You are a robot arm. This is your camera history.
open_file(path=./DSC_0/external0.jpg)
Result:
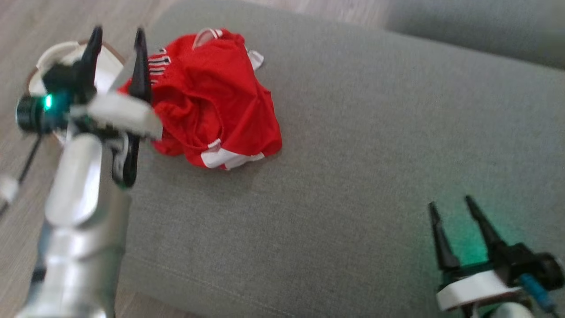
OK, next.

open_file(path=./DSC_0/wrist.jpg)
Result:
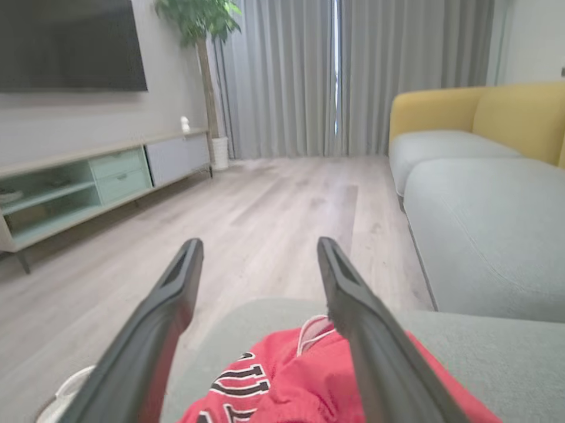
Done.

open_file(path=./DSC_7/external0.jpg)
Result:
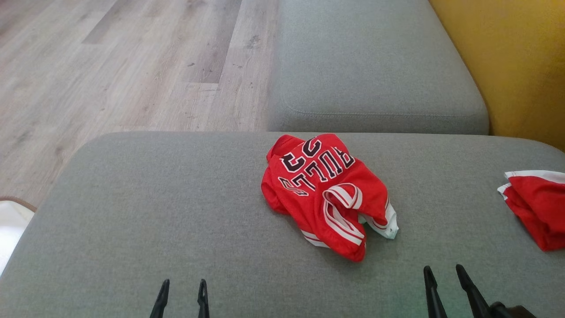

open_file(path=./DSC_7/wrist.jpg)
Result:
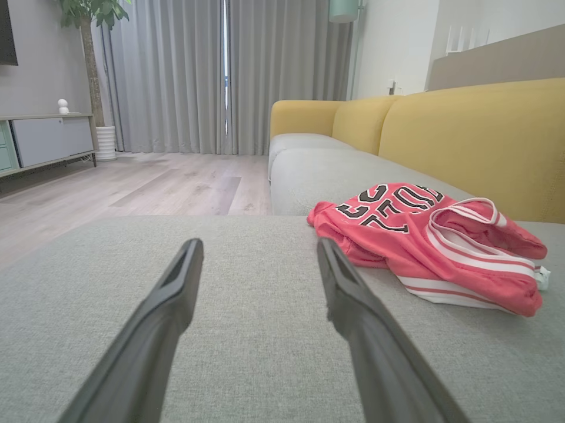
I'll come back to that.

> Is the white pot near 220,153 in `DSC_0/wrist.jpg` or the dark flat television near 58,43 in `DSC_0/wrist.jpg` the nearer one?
The dark flat television
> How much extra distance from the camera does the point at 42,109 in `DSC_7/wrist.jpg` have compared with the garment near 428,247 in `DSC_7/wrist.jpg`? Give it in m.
2.12 m
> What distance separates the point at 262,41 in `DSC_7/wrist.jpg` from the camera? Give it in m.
3.52 m
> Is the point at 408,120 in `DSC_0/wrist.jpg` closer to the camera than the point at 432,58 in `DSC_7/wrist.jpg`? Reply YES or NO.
NO
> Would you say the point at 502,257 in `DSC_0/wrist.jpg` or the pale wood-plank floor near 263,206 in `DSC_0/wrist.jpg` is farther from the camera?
The pale wood-plank floor near 263,206 in `DSC_0/wrist.jpg`
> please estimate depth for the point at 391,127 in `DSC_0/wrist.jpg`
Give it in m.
2.76 m
